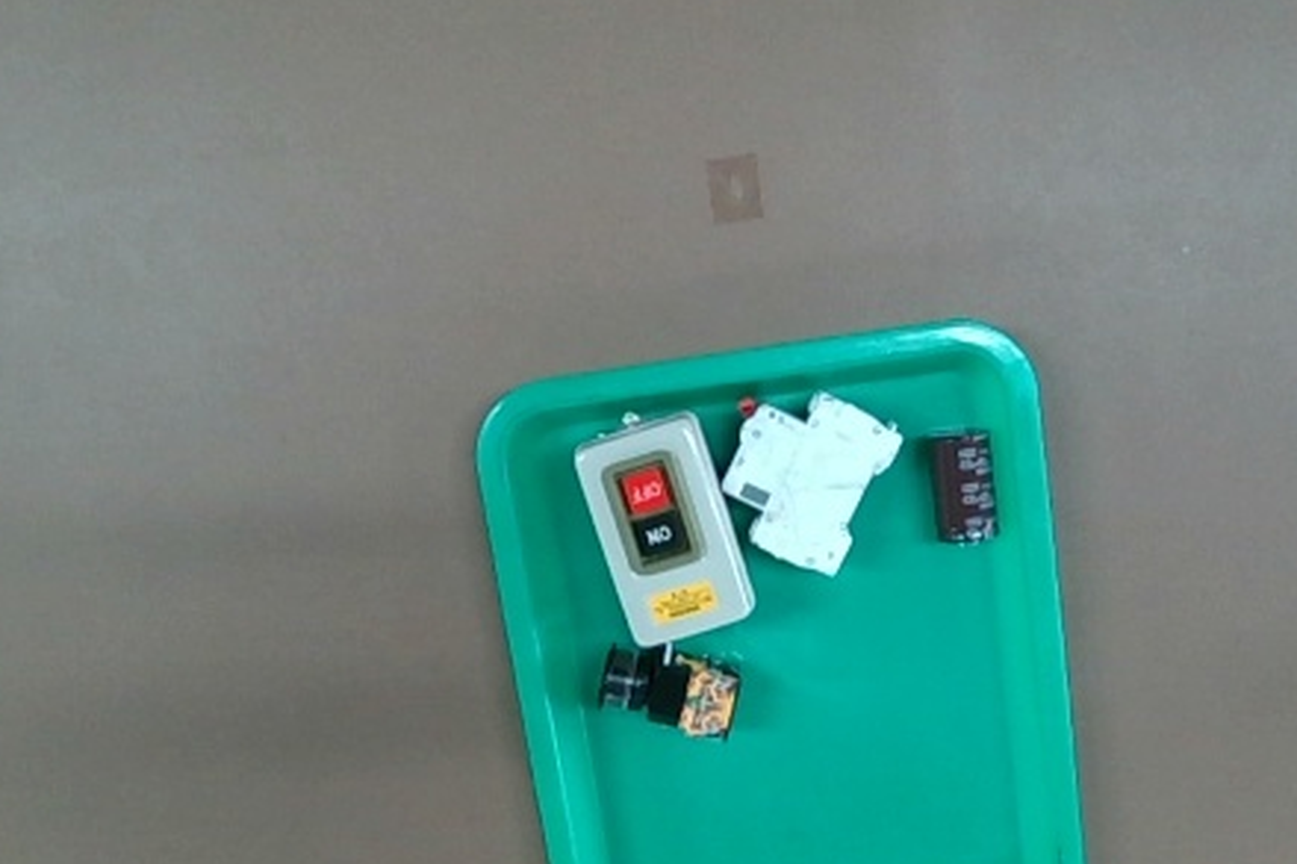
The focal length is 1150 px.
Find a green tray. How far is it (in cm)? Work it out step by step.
Pixel: (876, 827)
Edges: (522, 715), (1062, 638)
Size in pixels = sqrt((1062 - 522)**2 + (715 - 638)**2) = 545 px
Real size ~ 26.1 cm
Depth = focal length * real size / size in pixels = 1150 * 26.1 / 545 = 55.1 cm
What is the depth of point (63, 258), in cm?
54.9
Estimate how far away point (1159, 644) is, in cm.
57.3
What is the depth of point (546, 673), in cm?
55.0
